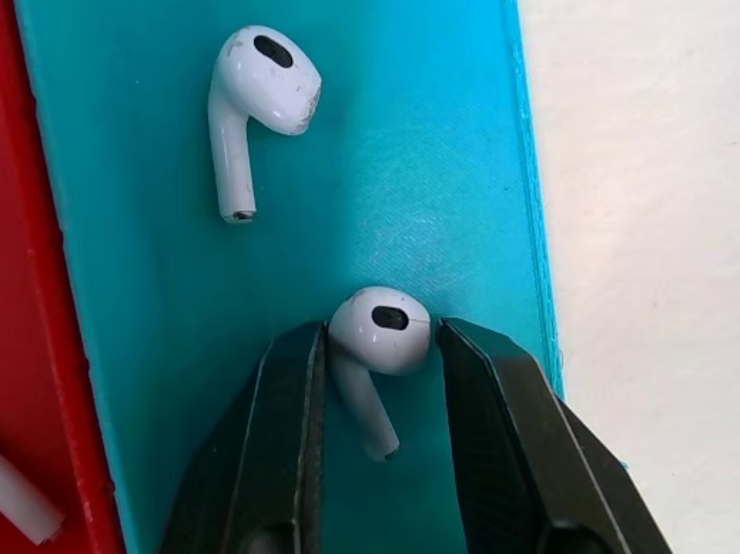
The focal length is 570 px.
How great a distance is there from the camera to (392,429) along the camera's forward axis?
0.095m

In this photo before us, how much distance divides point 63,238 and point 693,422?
0.125 metres

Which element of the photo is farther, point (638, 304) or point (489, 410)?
point (638, 304)

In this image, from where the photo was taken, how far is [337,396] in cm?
9.6

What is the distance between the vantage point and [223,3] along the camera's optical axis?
9.5cm

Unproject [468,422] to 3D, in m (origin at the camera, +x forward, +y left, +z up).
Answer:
(0.078, -0.014, -0.020)

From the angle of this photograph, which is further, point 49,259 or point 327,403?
point 327,403

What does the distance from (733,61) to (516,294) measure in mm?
64

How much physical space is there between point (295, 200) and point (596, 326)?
0.064m

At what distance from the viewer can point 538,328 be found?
0.110 metres

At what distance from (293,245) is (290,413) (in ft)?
0.125

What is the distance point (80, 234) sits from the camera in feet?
0.229

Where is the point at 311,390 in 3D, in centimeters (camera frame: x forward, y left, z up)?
(7.3, 0.8, -1.5)

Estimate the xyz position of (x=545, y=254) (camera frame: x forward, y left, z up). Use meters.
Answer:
(0.109, -0.033, 0.004)

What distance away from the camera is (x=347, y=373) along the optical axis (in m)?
0.093

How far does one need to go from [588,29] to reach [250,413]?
0.093 meters

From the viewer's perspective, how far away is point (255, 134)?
0.097 m

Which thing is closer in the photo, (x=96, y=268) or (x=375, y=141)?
(x=96, y=268)

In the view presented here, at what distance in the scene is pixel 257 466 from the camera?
0.061 meters

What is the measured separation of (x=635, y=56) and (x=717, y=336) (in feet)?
0.197

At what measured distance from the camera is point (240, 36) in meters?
0.084
